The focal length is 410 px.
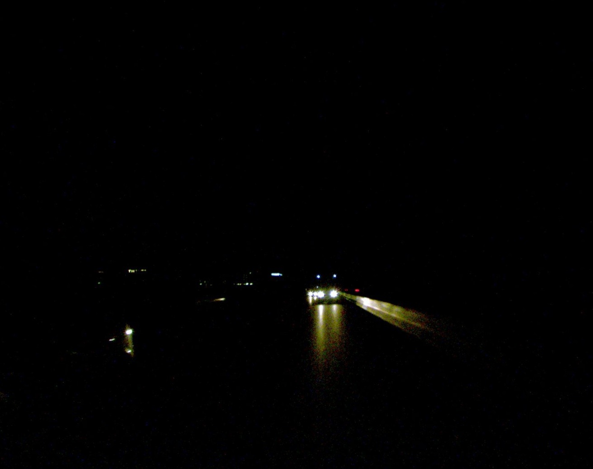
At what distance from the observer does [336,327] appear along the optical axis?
16690 mm

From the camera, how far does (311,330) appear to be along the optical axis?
1618 centimetres

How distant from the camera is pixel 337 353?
1024cm

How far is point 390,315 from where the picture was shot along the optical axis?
715 inches

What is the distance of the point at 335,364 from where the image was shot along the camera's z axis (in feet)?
28.7

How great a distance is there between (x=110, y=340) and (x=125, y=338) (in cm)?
41

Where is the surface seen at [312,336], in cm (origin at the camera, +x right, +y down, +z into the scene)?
(59, 355, 1427)

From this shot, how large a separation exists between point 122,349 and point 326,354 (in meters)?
5.18

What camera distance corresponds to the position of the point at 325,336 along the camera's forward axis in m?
14.0

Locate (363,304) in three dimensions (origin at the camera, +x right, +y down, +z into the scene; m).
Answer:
(5.43, 5.50, 32.36)

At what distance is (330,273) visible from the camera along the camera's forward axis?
46.9 metres

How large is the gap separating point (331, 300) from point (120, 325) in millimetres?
39202

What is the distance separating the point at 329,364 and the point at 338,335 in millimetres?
5548

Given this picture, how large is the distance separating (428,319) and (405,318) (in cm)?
339

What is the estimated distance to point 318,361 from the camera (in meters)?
9.12

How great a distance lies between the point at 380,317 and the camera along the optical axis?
20228 mm

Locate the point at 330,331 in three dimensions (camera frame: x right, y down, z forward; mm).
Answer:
(1369, 3704, 15637)
